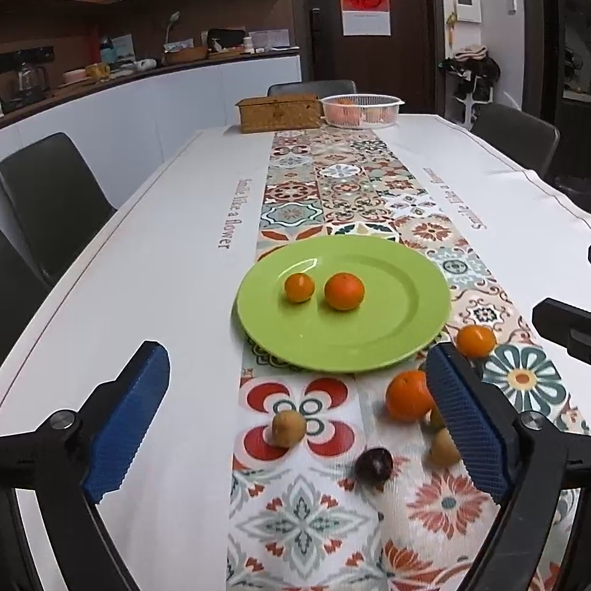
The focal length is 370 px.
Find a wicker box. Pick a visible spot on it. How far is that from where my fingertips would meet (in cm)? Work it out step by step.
Where the fingertips would meet: pixel (296, 342), depth: about 13.1 cm
Wicker box: pixel (283, 112), depth: about 107.1 cm
Ahead = object depth - fingertip depth = 107.1 - 13.1 = 94.0 cm
Right of the fingertips: about -4.3 cm
Down from the fingertips: about -44.7 cm
Distance = sqrt(ahead^2 + right^2 + down^2) = sqrt(94.0^2 + (-4.3)^2 + (-44.7)^2) = 104.2 cm
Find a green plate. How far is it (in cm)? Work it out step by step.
Location: (406, 308)
Opposite edges: (236, 304), (449, 304)
Size in pixels = 449 - 236 = 213 px
Real size: about 21.2 cm
Distance from the camera = focal length * real size / size in pixels = 370 * 21.2 / 213 = 36.8 cm
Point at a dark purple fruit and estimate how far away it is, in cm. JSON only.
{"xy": [376, 464], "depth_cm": 20.3}
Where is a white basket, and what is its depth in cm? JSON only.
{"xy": [352, 112], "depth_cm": 101.5}
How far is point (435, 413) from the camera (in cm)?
23.3
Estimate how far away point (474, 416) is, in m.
0.077
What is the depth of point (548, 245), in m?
0.438
